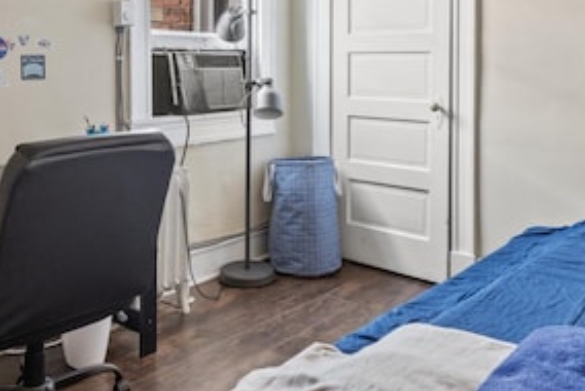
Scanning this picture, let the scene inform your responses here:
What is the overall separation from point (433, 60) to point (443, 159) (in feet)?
1.74

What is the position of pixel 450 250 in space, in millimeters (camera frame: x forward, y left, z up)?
(3677, -840, -277)

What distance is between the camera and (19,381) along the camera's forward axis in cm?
243

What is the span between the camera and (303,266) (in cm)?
382

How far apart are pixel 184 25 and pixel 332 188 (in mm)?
1229

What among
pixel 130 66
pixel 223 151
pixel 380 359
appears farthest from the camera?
pixel 223 151

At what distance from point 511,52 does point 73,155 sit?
2.28m

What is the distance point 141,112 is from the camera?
328 cm

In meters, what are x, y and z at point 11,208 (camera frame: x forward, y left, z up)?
(1.89, 0.76, -0.03)

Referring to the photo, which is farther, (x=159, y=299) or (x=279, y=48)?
(x=279, y=48)

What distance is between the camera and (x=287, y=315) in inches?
129

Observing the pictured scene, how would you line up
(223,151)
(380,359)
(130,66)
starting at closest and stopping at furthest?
(380,359)
(130,66)
(223,151)

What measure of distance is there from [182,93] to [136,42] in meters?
0.36

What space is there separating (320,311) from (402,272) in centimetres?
73

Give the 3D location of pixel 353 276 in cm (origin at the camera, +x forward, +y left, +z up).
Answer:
(388, -34, -44)

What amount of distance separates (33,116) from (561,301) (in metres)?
2.18

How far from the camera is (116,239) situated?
2.15 m

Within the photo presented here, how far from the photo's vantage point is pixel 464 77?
3459 mm

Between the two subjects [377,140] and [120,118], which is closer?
[120,118]

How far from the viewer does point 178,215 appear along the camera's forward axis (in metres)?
3.24

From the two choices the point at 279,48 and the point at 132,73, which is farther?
the point at 279,48

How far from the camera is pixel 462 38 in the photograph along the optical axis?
3.43m

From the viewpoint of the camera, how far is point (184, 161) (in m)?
3.54
